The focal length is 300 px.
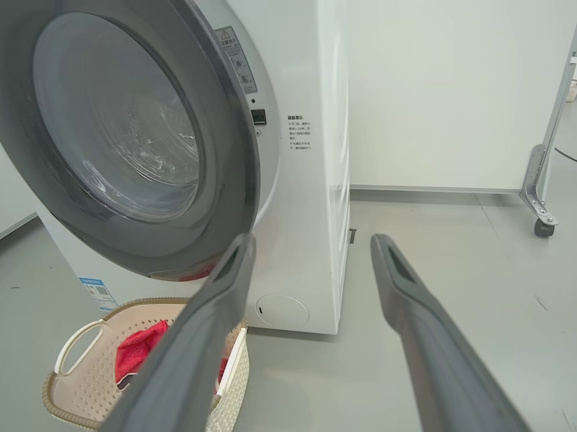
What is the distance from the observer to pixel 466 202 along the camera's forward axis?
3.398 ft

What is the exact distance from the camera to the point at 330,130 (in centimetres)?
39.8

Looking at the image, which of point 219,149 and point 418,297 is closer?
point 418,297

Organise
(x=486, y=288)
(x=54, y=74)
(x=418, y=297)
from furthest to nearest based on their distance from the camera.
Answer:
(x=486, y=288)
(x=54, y=74)
(x=418, y=297)

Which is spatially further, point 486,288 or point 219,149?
point 486,288

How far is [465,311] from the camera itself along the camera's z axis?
62.5cm

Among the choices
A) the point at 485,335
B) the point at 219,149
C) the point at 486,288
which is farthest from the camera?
the point at 486,288

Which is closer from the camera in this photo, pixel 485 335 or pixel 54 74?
pixel 54 74

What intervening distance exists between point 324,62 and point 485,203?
0.95 m

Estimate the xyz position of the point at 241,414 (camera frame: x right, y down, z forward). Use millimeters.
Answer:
(-83, 346, 490)

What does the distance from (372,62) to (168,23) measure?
69.5 centimetres

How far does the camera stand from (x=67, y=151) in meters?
0.50

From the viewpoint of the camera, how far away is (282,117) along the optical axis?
378mm

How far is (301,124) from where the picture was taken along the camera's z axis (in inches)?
14.87

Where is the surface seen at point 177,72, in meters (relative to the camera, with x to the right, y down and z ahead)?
(-0.117, -0.152, 0.324)

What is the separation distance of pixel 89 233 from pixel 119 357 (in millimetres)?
227

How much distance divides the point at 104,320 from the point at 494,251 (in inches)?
37.47

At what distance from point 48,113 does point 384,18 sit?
77.9cm

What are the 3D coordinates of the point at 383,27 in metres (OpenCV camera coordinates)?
(0.249, -0.499, 0.791)

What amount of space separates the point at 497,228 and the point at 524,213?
155 mm

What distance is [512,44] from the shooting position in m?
0.73

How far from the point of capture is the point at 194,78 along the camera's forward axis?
0.32 m

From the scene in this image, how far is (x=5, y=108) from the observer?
1.456 feet
